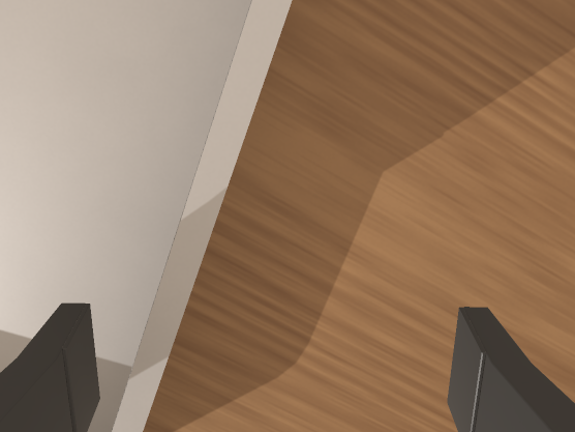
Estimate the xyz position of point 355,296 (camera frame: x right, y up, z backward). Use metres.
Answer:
(0.017, -0.020, -0.164)

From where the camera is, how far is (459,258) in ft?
0.527

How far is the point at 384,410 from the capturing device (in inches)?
7.00

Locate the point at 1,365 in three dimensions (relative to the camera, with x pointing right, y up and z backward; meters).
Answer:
(-0.073, -0.038, -0.165)

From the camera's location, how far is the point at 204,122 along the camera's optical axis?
142 mm

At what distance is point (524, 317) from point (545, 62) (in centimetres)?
6.5

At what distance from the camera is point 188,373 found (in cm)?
17.1

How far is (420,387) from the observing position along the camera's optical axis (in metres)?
0.175

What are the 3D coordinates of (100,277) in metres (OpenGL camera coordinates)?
(-0.045, -0.015, -0.156)

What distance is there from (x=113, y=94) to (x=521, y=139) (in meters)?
0.092

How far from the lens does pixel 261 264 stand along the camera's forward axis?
6.28 inches

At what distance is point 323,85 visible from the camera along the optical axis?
0.469 ft

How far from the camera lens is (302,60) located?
0.141m

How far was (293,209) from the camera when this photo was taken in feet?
0.506
